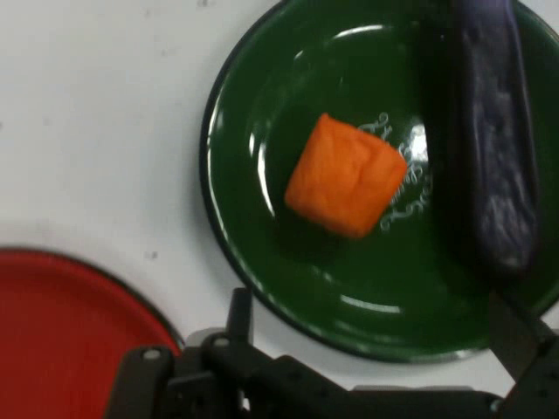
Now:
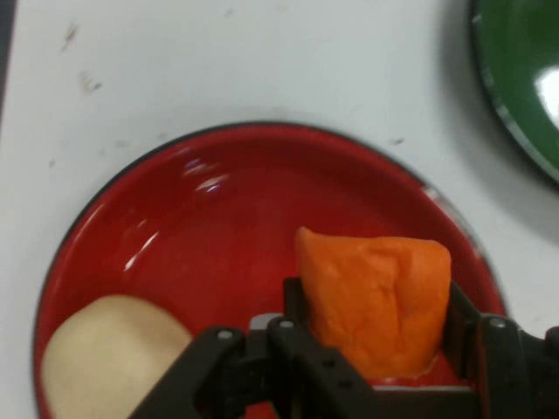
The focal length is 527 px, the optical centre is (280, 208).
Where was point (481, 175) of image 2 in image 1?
[227, 289]
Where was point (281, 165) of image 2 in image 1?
[32, 287]
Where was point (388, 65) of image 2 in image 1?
[144, 186]
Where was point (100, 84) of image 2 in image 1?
out of view
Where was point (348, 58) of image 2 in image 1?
[107, 178]
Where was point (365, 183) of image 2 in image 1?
[110, 306]
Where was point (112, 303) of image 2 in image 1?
out of view
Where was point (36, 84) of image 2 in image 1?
out of view
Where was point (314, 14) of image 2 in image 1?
[77, 136]
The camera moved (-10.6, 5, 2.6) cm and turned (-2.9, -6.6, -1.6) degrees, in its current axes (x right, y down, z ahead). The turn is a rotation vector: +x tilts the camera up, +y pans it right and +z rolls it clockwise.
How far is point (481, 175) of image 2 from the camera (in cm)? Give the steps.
In image 1: (227, 289)
Lens distortion: small
Without the rotation = (227, 289) rotated by (2.9, 6.6, 1.6) degrees = (286, 261)
Disparity in x = 286 − 481 = -195 px
Pixels from centre = 286 − 280 = 6 px
Depth = (focal length × move right − pixels from centre × move ahead) / disparity = (527 × (-10.6) − 6 × 2.6) / (-195) = (-5586.2 − 15.6) / (-195) = -5601.8 / (-195) = 28.7 cm
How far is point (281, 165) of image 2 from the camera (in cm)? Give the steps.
In image 1: (32, 287)
Lens distortion: small
Without the rotation = (32, 287) rotated by (2.9, 6.6, 1.6) degrees = (102, 251)
Disparity in x = 102 − 281 = -179 px
Pixels from centre = 102 − 280 = -178 px
Depth = (focal length × move right − pixels from centre × move ahead) / disparity = (527 × (-10.6) − (-178) × 2.6) / (-179) = (-5586.2 − (-462.8)) / (-179) = -5123.4 / (-179) = 28.6 cm
